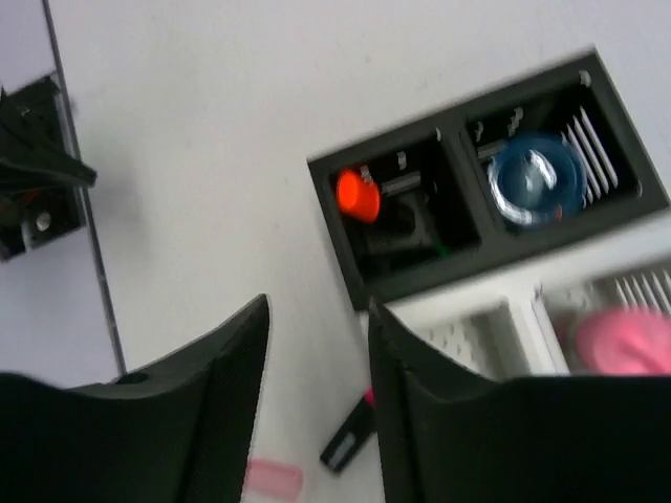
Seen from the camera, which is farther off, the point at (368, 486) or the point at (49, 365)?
point at (49, 365)
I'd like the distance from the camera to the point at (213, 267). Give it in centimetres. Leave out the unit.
42
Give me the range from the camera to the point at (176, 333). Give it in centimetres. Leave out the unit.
42
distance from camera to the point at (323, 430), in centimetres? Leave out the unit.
38
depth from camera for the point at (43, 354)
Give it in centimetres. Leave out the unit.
45
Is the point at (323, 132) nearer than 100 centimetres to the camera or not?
yes
